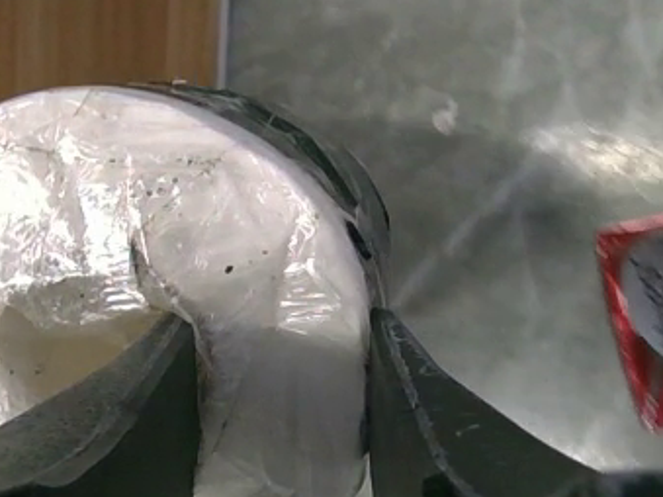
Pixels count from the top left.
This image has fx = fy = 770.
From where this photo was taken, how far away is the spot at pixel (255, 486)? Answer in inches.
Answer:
Depth: 5.4 inches.
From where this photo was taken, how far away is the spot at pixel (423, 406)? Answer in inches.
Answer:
Depth: 3.7 inches.
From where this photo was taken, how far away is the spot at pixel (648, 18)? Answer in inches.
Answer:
Depth: 8.9 inches.
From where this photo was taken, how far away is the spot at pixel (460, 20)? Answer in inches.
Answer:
Depth: 10.0 inches.
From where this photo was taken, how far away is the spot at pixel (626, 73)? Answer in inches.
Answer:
Depth: 9.1 inches.
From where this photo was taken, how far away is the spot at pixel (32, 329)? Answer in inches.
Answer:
Depth: 5.5 inches.
